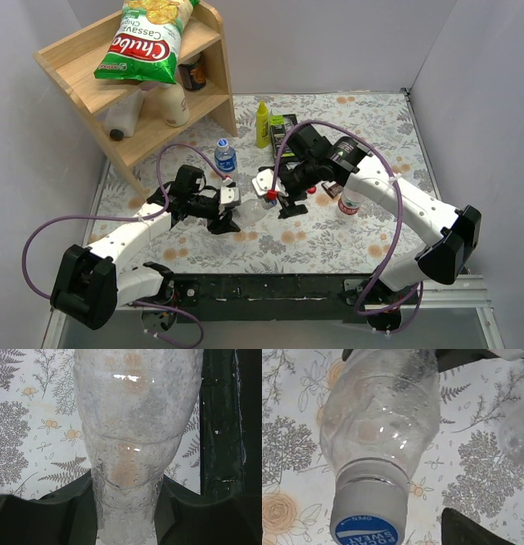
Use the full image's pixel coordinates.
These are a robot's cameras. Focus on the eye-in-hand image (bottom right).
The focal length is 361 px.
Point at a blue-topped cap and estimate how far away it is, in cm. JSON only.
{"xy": [367, 524], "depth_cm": 13.4}
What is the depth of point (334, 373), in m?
0.347
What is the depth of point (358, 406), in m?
0.165
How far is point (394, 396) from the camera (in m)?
0.166
